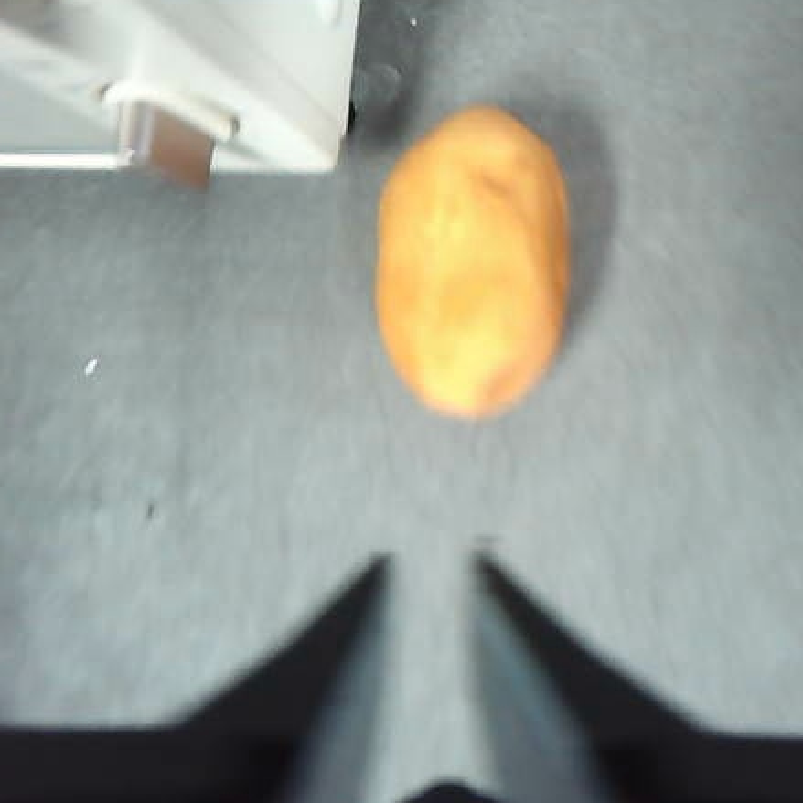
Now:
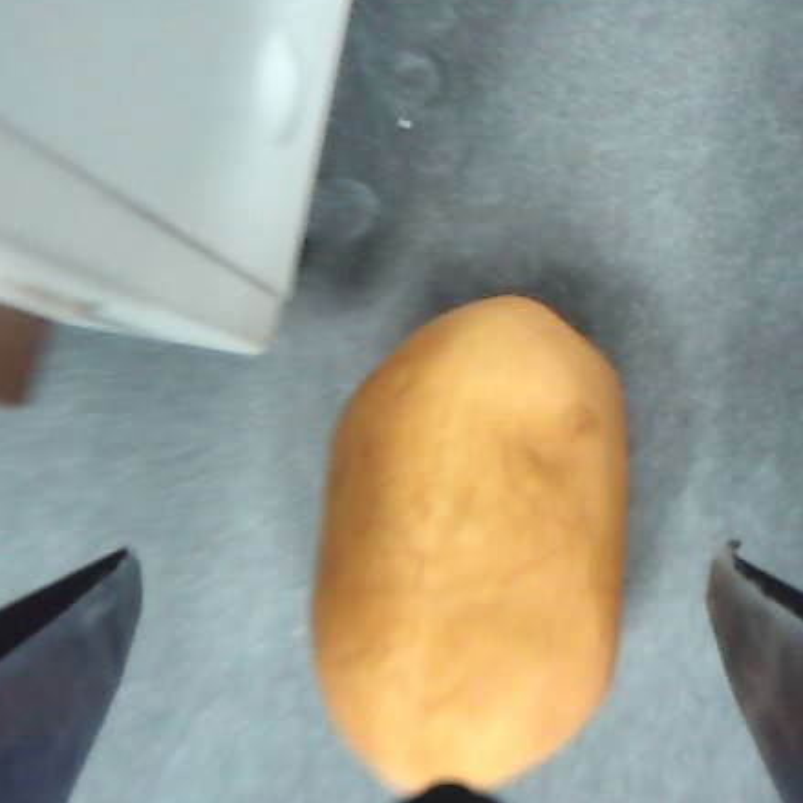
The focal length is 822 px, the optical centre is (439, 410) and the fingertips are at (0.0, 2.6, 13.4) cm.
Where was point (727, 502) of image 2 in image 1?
[640, 239]
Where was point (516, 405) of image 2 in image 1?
[478, 155]
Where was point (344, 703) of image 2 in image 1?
[401, 343]
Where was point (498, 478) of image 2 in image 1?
[469, 195]
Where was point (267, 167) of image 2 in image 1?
[327, 40]
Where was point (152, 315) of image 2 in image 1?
[270, 119]
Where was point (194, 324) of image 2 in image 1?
[293, 130]
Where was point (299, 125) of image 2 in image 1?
[343, 16]
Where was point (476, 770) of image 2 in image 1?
[473, 360]
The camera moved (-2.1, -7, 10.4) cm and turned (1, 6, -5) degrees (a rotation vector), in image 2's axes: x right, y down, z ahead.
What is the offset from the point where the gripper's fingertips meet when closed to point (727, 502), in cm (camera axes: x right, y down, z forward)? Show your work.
Same point in image 1: (640, 239)
Lens distortion: small
Without the rotation = (640, 239) rotated by (-1, -6, 5) degrees = (563, 271)
Disparity in y = 271 - 502 = -231 px
Pixels from centre = 271 - 410 = -139 px
Depth = (focal length * move down - pixels from centre * move ahead) / disparity = (822 * (-7) - (-139) * 10.4) / (-231) = (-5754 - (-1445.6)) / (-231) = -4308.4 / (-231) = 18.7 cm
Right of the camera = (x - centre x) * depth / focal length = (727 - 439) * 18.7 / 822 = 6.6 cm
Down from the camera = (y - centre y) * depth / focal length = (502 - 410) * 18.7 / 822 = 2.1 cm
Offset = (right, down, depth) - fingertips = (6.6, 2.1, 18.7) - (0.0, 2.6, 13.4) = (6.6, -0.5, 5.3) cm
Between the fingers? no
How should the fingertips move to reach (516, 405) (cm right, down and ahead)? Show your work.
Same point in image 1: (478, 155)
Lens distortion: small
Without the rotation = (478, 155) rotated by (-1, -6, 5) degrees = (413, 171)
Disparity in y = 171 - 405 = -234 px
Pixels from centre = 171 - 410 = -239 px
Depth = (focal length * move down - pixels from centre * move ahead) / disparity = (822 * (-7) - (-239) * 10.4) / (-234) = (-5754 - (-2485.6)) / (-234) = -3268.4 / (-234) = 14.0 cm
Right of the camera = (x - centre x) * depth / focal length = (516 - 439) * 14.0 / 822 = 1.3 cm
Down from the camera = (y - centre y) * depth / focal length = (405 - 410) * 14.0 / 822 = -0.1 cm
Offset = (right, down, depth) - fingertips = (1.3, -0.1, 14.0) - (0.0, 2.6, 13.4) = (1.3, -2.7, 0.6) cm
Between the fingers? no
